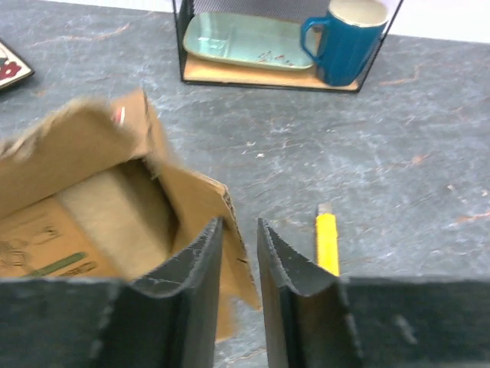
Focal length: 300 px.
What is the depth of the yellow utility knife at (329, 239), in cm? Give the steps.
Actual size ≈ 2.4 cm
Opposite edges: (316, 240), (337, 239)
Apparent size = √((337 - 316)² + (240 - 239)²) = 21 px
Depth = focal length · actual size / apparent size = 300 · 2.4 / 21 = 34.3 cm
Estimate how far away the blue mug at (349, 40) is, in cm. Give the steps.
Actual size ≈ 10.0 cm
Opposite edges: (310, 17), (371, 53)
Apparent size = √((371 - 310)² + (53 - 17)²) = 71 px
Depth = focal length · actual size / apparent size = 300 · 10.0 / 71 = 42.3 cm
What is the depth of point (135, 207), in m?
0.166
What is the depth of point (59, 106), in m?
0.444
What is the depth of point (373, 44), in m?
0.413
